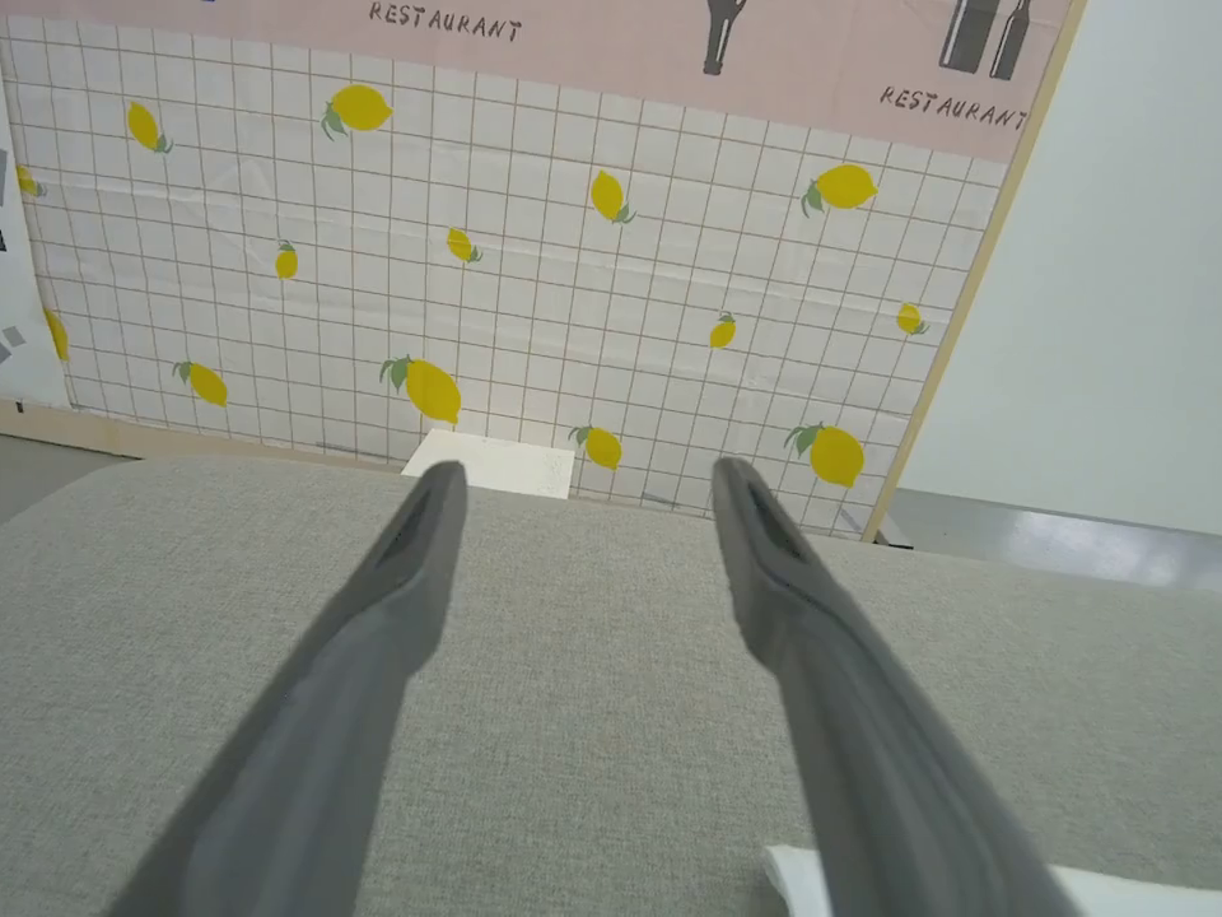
[request] To drop the wooden strip out of the shot soonest, which way should the camera pan, left or right?
A) left
B) right
[reply] A
[request] Does dragging the pink sign leftward take it away from the middle of the image?
A) yes
B) no
[reply] B
